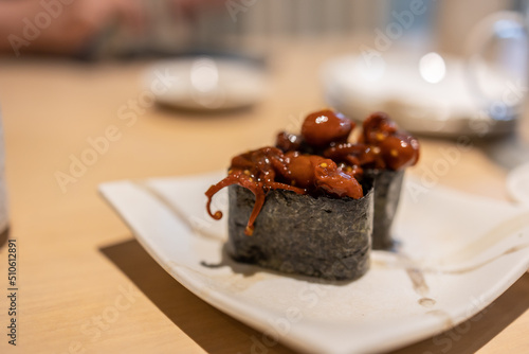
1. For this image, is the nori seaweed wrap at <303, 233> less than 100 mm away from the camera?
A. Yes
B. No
B.
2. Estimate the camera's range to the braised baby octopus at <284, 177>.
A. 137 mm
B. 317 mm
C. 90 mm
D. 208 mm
B.
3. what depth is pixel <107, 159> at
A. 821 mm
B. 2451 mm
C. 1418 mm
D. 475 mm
D.
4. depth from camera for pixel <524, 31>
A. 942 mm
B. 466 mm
B.
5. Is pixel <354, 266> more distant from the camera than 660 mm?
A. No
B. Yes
A.
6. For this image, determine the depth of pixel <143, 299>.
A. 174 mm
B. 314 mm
B.
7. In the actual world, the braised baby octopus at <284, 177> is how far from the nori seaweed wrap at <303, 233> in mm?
23 mm.
